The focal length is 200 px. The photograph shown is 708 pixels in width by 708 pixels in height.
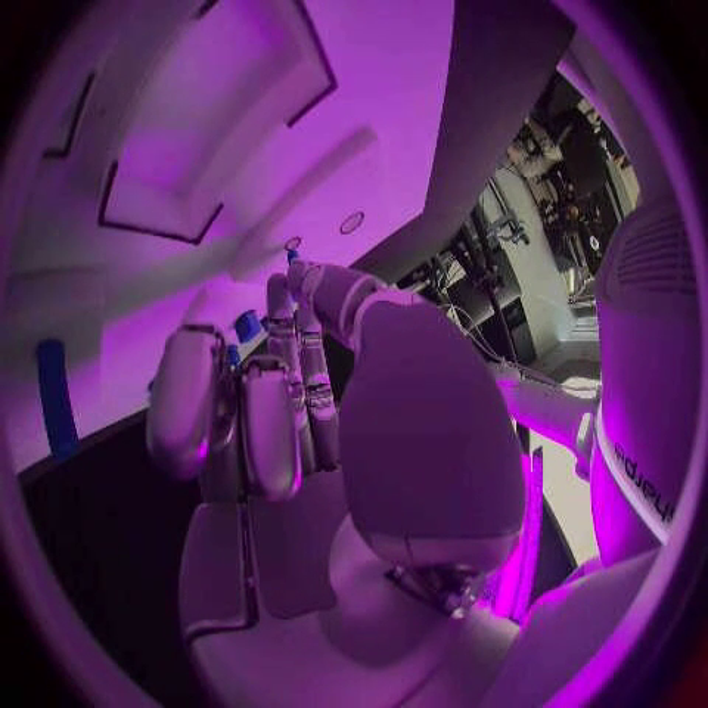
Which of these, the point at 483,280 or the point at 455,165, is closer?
the point at 455,165

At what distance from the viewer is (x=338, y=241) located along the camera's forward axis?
0.172m

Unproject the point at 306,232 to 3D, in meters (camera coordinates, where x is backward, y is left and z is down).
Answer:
(-0.129, 0.031, -0.069)

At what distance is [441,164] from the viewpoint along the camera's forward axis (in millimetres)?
139

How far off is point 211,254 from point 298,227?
2.26 inches

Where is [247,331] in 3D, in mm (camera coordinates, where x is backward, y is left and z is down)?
(-167, 94, -16)

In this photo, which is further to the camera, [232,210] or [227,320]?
[227,320]

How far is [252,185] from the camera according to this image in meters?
0.070

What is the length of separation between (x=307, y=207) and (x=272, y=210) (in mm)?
23

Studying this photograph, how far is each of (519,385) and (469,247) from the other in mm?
341

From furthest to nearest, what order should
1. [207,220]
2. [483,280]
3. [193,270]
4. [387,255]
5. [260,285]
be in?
[483,280] → [387,255] → [260,285] → [193,270] → [207,220]

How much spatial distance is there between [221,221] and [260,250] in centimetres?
3.7

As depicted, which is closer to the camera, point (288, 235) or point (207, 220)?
point (207, 220)

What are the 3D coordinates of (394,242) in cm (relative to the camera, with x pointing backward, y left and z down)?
(-27.6, -6.8, -13.4)

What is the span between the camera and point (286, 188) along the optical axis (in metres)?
0.085

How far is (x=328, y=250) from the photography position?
0.173m

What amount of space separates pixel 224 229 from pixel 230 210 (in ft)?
0.041

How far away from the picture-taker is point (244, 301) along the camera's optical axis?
157mm

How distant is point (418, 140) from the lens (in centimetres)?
10.0

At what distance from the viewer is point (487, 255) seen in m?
0.482

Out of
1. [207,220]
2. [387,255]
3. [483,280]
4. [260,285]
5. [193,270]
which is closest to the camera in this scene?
[207,220]

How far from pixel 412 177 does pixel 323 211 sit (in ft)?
0.283

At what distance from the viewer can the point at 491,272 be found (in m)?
0.485
